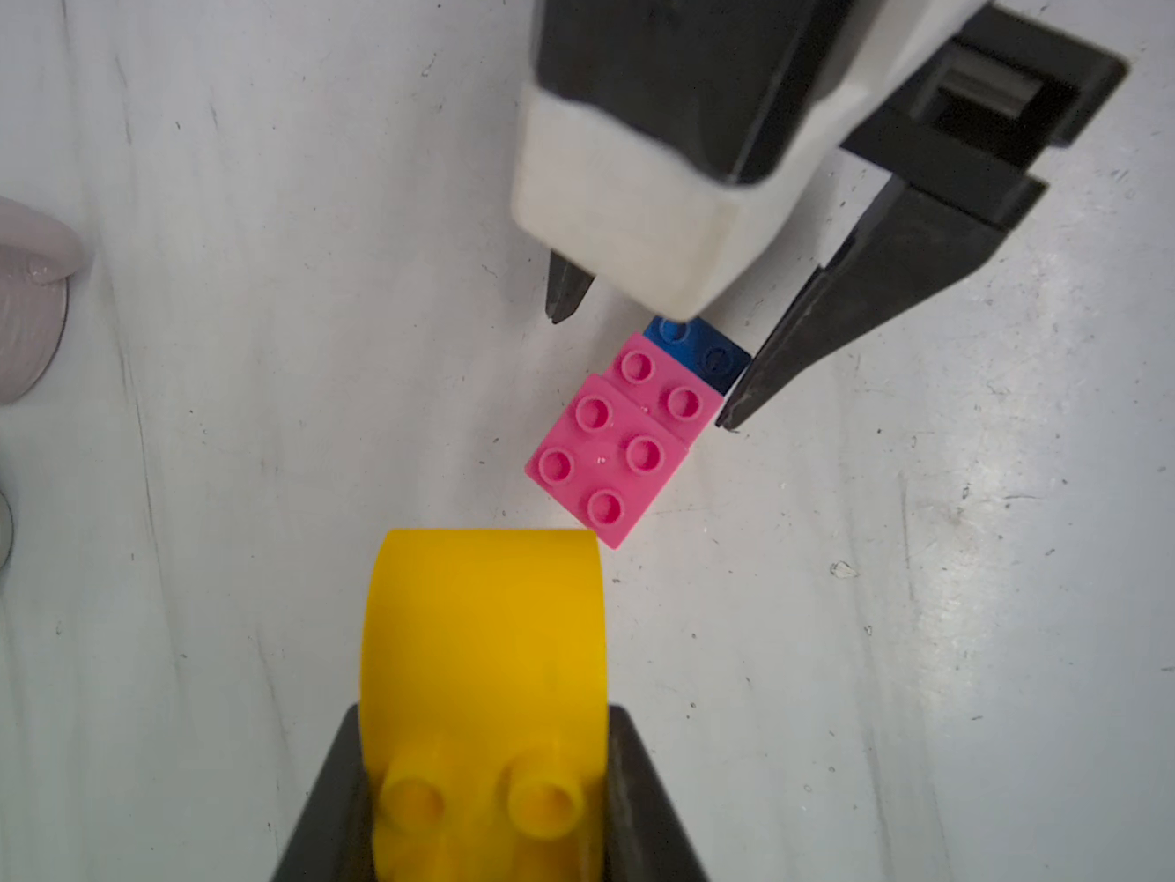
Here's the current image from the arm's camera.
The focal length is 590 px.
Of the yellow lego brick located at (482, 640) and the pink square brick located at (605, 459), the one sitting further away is the pink square brick.
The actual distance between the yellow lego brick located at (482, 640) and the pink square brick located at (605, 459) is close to 4 in.
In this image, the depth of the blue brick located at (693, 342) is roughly 7 in.
